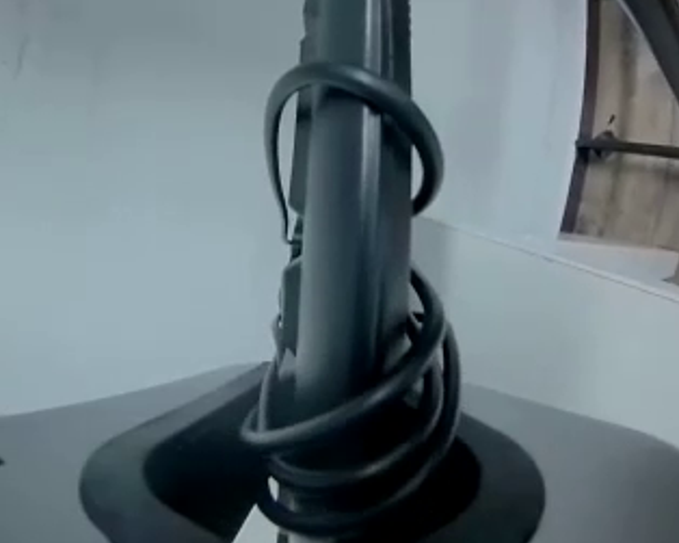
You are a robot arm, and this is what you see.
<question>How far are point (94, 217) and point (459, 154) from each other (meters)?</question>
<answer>0.486</answer>
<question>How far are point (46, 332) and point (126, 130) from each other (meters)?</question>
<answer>0.253</answer>
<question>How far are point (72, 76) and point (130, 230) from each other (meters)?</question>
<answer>0.171</answer>
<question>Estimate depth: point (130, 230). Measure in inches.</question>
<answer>12.3</answer>
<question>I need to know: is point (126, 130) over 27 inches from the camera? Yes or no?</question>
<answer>No.</answer>
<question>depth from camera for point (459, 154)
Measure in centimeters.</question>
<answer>45.4</answer>
